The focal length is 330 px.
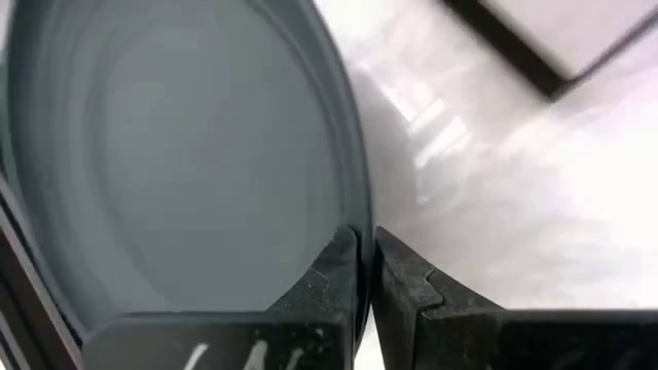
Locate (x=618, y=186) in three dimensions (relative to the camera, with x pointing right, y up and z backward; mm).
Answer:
(105, 1, -120)

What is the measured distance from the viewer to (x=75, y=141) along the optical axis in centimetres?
17.8

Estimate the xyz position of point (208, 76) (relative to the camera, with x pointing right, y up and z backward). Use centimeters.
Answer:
(-5.3, 4.8, -14.1)

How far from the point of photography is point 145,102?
0.16m

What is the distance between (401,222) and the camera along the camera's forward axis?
0.15m

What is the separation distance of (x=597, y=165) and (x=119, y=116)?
0.21 meters

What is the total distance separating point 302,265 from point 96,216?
4.92 inches

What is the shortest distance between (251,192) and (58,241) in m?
0.13

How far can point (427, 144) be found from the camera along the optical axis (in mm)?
142

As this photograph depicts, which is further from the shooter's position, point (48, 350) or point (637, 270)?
point (48, 350)

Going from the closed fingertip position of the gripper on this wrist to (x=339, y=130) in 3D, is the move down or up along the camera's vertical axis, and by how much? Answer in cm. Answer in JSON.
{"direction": "up", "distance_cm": 4.1}

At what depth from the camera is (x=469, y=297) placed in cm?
6.2

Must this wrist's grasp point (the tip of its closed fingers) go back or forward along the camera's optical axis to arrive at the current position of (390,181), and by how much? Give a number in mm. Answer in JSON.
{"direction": "forward", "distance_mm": 38}

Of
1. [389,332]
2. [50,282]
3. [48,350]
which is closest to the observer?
[389,332]

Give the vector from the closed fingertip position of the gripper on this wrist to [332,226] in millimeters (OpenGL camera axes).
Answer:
(-10, 4, -18)

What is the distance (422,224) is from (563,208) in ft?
0.17

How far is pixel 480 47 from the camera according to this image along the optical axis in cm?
13.5

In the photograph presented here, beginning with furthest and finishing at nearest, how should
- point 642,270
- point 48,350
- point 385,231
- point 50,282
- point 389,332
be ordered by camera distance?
point 48,350 → point 50,282 → point 642,270 → point 385,231 → point 389,332

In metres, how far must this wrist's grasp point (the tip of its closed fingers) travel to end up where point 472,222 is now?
0.06

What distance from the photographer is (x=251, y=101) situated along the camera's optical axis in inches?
5.38

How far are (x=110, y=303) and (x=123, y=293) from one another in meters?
0.01

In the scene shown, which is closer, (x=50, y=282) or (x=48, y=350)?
(x=50, y=282)

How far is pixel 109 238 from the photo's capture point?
0.578 ft

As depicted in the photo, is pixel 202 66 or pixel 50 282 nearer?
pixel 202 66

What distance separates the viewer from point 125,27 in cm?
15.3

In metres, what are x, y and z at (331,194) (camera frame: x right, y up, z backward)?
(0.000, -0.002, -0.129)
